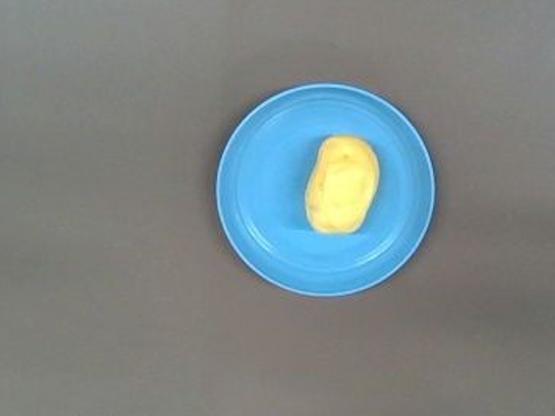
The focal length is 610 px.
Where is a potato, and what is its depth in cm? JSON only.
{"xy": [341, 186], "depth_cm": 51.4}
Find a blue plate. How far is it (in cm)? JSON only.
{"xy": [269, 158], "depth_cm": 55.5}
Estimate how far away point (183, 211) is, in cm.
57.5
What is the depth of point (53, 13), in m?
0.527
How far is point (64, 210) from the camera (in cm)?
57.3
